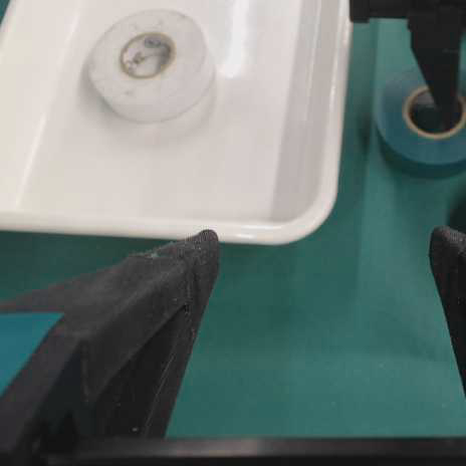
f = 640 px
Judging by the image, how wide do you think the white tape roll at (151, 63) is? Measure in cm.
7.4

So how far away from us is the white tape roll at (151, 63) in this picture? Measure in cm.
40.9

